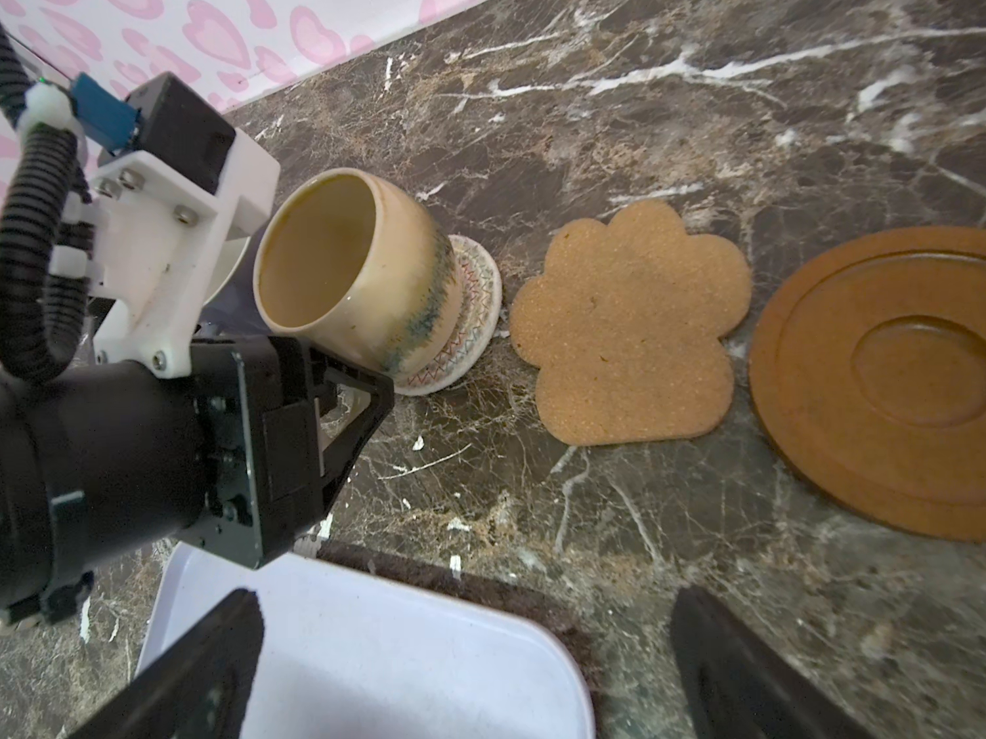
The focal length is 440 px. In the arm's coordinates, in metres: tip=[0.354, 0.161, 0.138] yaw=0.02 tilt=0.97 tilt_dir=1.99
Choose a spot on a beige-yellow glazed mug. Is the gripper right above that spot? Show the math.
Beige-yellow glazed mug: at (368, 303)
Where the gripper would land: (598, 581)
Gap right in the image ≈ -0.069 m
Gap up in the image ≈ 0.108 m
Image right, in the arm's axes = (cos(yaw), sin(yaw)) = (cos(0.02), sin(0.02)) = (1.000, 0.020)
Image up, in the arm's axes = (-sin(yaw), cos(yaw)) = (-0.020, 1.000)
Move = gap right × image right + gap up × image up = -0.069 × (1.000, 0.020) + 0.108 × (-0.020, 1.000) = (-0.071, 0.107) m
New position = tip + move = (0.354, 0.161) + (-0.071, 0.107) = (0.283, 0.268) m
Distance to move = √((-0.071)² + 0.107²) = 0.128 m
Lined up (within 0.02 m)? 0.128 ≥ 0.02, so no
